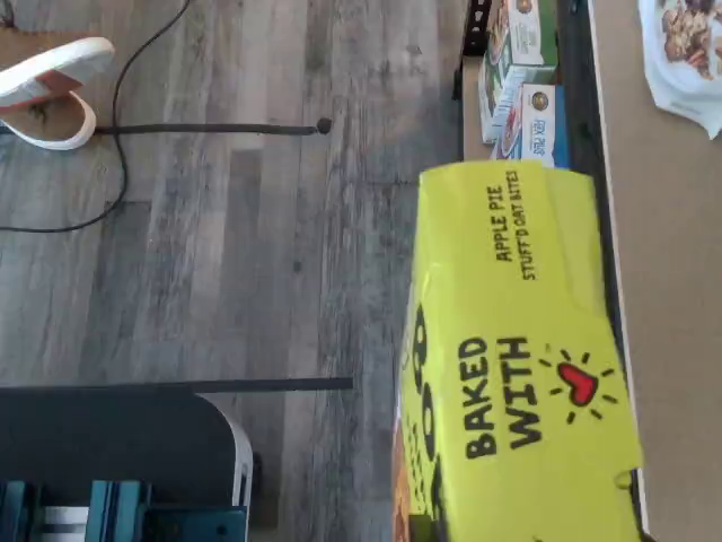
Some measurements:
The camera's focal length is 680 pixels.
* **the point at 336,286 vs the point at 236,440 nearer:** point at 236,440
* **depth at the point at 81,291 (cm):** 111.9
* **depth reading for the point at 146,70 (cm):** 127.9
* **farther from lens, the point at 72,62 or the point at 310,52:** point at 310,52
